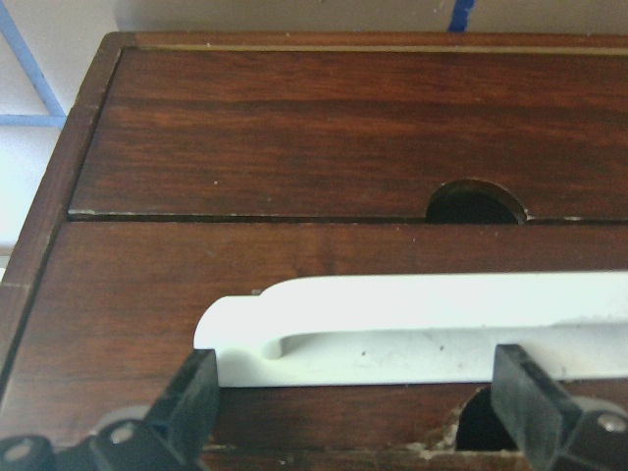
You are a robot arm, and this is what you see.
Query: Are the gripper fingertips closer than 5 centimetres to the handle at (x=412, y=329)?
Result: Yep.
